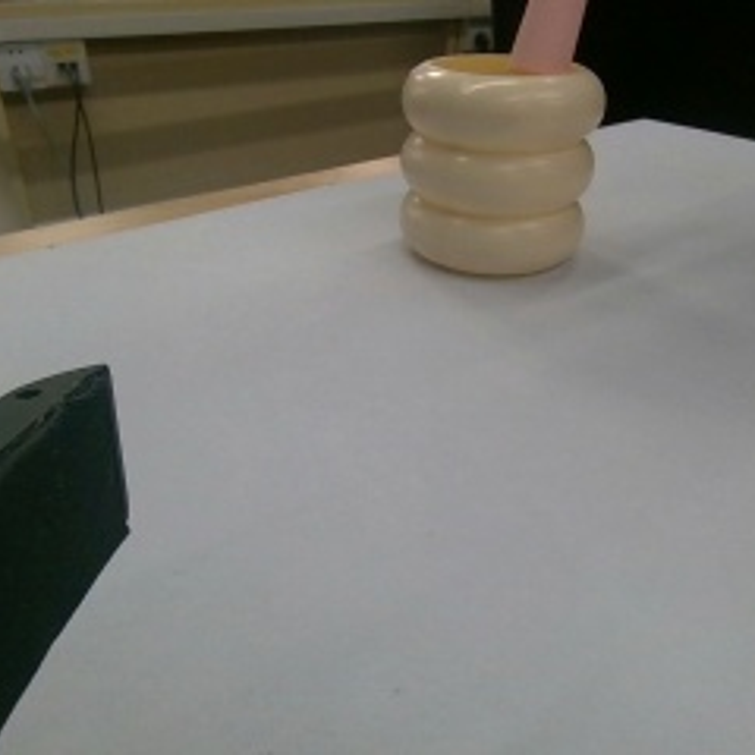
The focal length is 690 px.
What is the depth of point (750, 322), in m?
0.332
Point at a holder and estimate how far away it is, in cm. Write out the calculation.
Position in the image: (492, 168)
Endpoints: (400, 161), (592, 169)
Size in pixels = √((592 - 400)² + (169 - 161)²) = 192 px
Real size ≈ 9.9 cm
Distance from the camera = focal length × real size / size in pixels = 690 × 9.9 / 192 = 35.6 cm
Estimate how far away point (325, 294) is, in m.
0.353
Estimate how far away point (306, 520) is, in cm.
21.2
